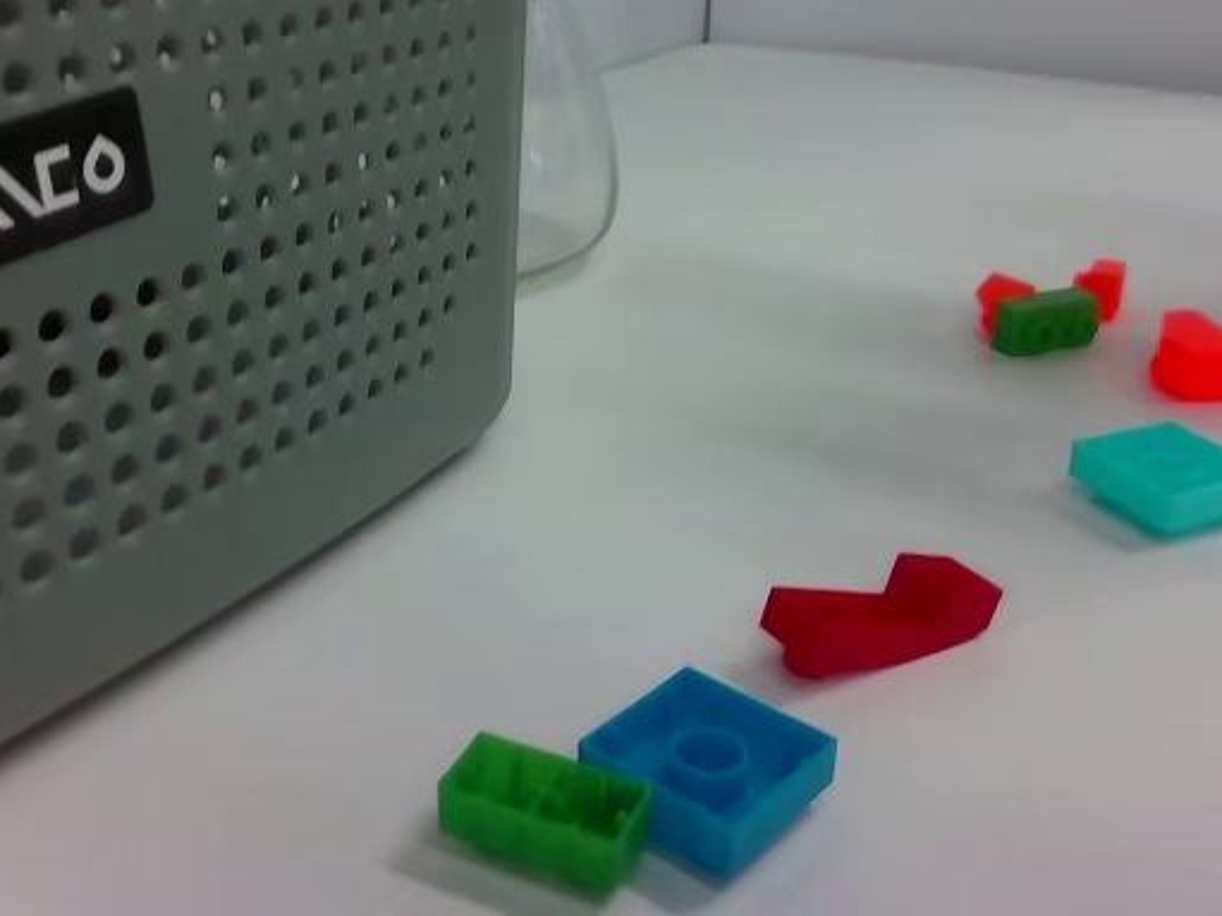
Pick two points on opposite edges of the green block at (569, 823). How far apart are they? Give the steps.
True size ≈ 3.4 cm
Edge pixels: (443, 777), (641, 849)
Size in the image = sqrt((641 - 443)^2 + (849 - 777)^2) = 211 px
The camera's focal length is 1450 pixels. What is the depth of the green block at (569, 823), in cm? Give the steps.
Depth = focal length * true size / size in the image = 1450 * 3.4 / 211 = 23.4 cm
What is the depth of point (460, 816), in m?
0.241
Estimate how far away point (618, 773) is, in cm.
24.1
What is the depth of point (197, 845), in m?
0.244
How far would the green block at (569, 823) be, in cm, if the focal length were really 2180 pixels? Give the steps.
Depth = focal length * true size / size in the image = 2180 * 3.4 / 211 = 35.1 cm
